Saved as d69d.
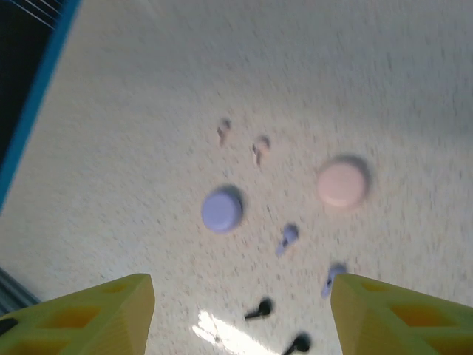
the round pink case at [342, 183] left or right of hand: Right.
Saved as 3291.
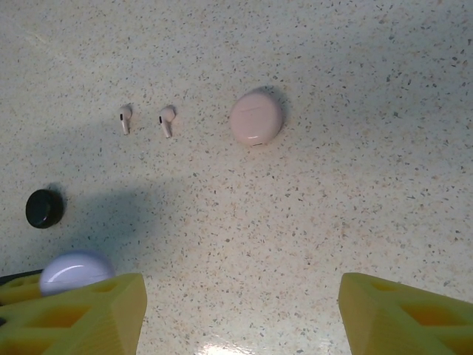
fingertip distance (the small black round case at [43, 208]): 347 millimetres.
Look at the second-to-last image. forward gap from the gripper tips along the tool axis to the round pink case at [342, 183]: 182 millimetres.
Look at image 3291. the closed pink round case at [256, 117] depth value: 257 millimetres.
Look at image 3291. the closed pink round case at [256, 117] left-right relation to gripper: Right.
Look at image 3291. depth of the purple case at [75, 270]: 202 millimetres.
